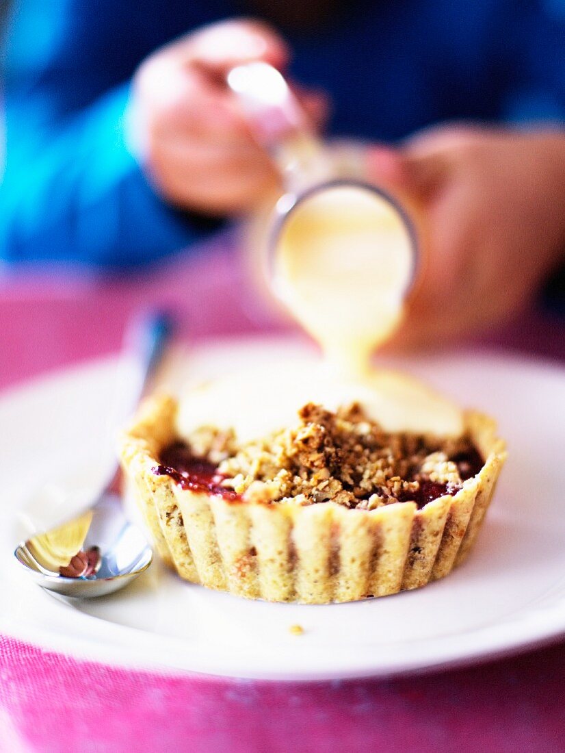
**Quick one: depth of the tart? A rough figure will do.**
0.33 metres

**depth of the metal spoon
A rough figure will do.**
0.35 metres

**Say whether the point at 432,374 is located less than 0.8 metres from the camera that shot this. Yes or no?**
yes

**Depth to the point at 351,607, please. A rough figure will do.**
0.32 metres

**Say whether the point at 472,398 is located less than 1 metre from the camera that shot this. Yes or no?**
yes

